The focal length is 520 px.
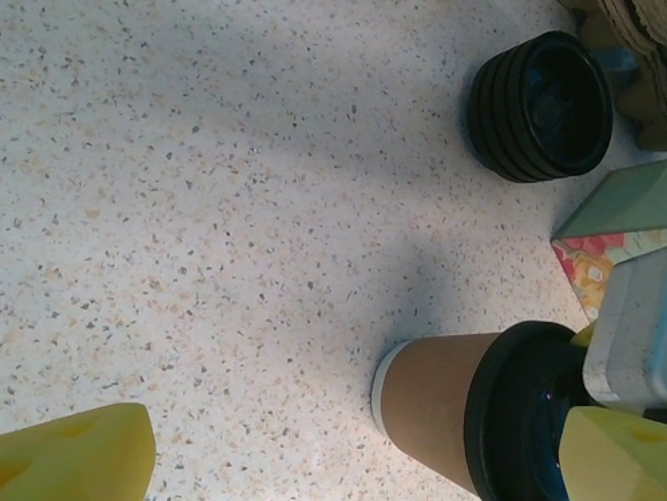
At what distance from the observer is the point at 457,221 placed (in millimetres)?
335

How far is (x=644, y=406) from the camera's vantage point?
4.40 inches

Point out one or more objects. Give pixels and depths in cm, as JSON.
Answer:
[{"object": "cup", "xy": [436, 408], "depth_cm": 23.3}]

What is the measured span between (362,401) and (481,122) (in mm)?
184

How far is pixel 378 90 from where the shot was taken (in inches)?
12.18

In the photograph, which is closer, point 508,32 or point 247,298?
point 247,298

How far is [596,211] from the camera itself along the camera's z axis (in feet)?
1.252

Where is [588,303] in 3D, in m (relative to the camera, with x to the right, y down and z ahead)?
(0.195, 0.041, 0.390)

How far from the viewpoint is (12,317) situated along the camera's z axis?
0.678 ft

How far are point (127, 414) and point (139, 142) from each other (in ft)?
0.578

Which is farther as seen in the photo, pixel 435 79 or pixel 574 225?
pixel 574 225

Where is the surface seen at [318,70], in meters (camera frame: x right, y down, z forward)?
(-0.008, -0.101, 0.289)

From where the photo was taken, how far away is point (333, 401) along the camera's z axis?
0.277 meters

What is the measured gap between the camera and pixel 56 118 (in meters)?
0.220

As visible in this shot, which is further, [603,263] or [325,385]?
[603,263]

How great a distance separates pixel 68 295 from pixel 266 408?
10.4cm

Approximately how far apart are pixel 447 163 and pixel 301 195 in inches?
4.34

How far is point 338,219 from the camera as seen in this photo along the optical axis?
288 millimetres
